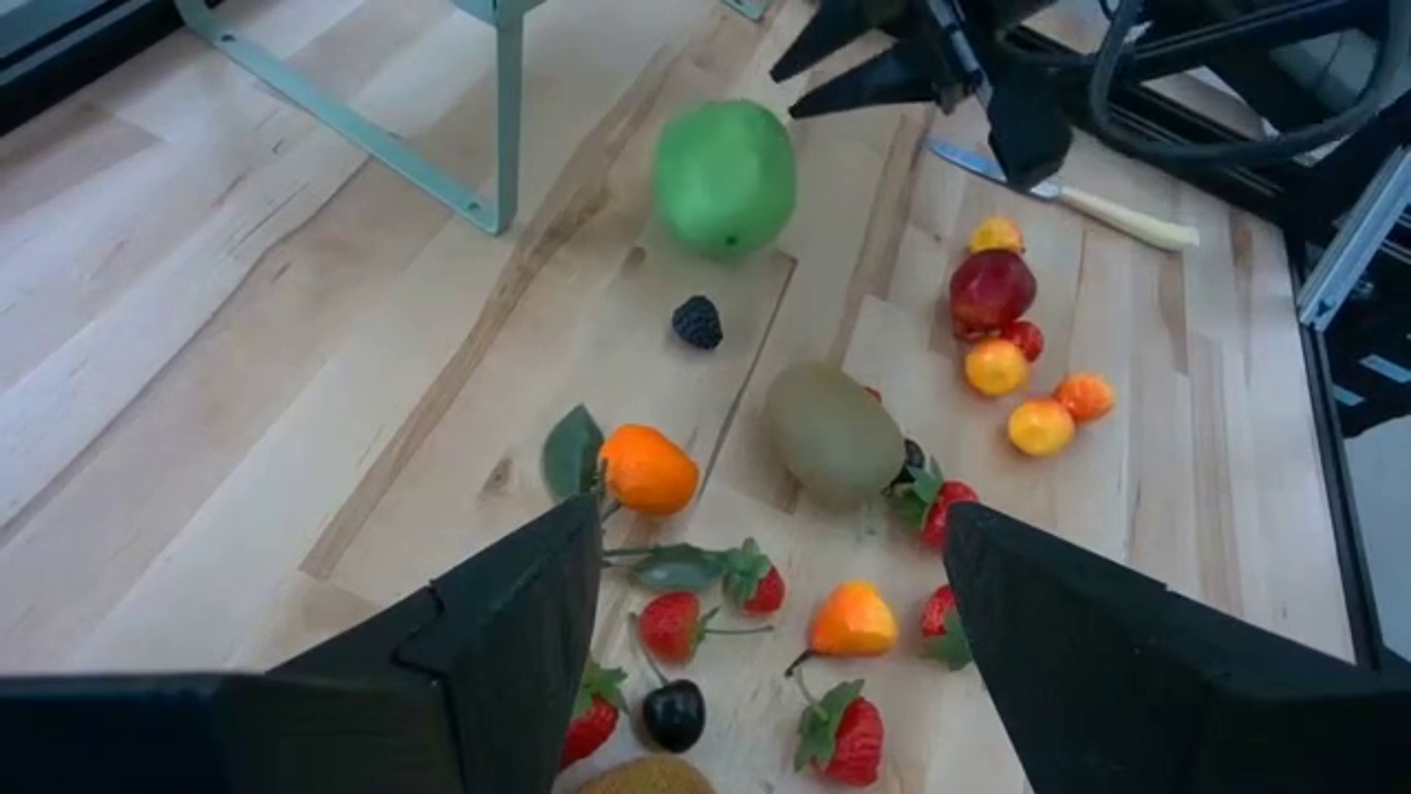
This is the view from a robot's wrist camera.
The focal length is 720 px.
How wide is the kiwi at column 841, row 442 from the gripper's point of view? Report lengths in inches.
2.0 in.
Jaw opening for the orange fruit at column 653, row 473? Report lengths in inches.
1.6 in.
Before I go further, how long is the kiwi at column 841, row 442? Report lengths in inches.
2.8 in.
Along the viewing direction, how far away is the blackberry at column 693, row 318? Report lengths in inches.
14.1 in.
